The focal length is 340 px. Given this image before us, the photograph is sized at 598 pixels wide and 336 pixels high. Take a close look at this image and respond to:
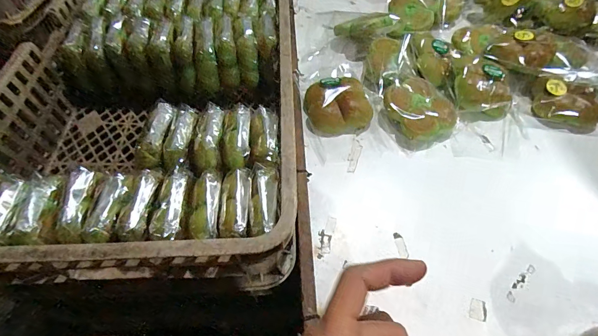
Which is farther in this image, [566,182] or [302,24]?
[302,24]

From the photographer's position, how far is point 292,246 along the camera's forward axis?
463mm

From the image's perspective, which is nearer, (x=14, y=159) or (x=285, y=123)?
(x=285, y=123)

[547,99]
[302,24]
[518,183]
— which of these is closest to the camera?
[518,183]

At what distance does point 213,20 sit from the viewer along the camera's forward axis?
61.8cm

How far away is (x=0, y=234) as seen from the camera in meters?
0.364

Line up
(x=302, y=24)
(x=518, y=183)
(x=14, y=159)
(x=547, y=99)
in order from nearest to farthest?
(x=14, y=159) → (x=518, y=183) → (x=547, y=99) → (x=302, y=24)

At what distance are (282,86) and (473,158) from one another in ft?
1.108

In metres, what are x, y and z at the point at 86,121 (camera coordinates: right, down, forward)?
(-0.382, -0.083, 0.603)

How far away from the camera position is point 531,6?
0.703 metres

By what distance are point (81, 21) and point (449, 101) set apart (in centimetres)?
66.7

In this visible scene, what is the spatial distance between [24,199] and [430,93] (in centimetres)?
60.3

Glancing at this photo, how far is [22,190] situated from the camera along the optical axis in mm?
397

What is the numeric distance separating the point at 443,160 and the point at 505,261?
17.2 centimetres

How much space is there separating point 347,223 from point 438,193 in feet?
0.501

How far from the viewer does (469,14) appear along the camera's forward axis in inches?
31.38

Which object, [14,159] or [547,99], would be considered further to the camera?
[547,99]

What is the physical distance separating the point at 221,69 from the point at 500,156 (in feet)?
1.640

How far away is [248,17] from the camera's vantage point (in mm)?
615

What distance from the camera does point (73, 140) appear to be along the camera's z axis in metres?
0.575

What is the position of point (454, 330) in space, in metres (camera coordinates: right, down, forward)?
(0.189, 0.197, 0.407)

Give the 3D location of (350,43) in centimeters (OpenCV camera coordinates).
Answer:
(10.8, -25.9, 69.6)

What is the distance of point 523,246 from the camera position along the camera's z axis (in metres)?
0.466
